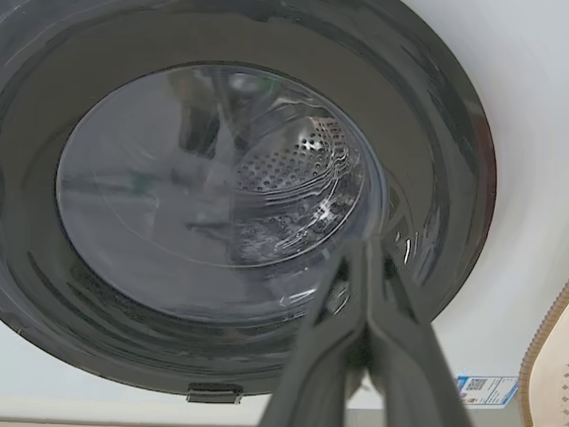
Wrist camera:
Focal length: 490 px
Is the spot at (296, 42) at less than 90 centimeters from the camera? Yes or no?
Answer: yes
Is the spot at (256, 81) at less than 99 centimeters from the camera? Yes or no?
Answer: yes
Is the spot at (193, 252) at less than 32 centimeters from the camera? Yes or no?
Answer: no
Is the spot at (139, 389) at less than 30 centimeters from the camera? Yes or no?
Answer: no
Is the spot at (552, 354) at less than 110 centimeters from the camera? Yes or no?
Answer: yes
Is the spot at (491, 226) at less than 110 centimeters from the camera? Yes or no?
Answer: yes
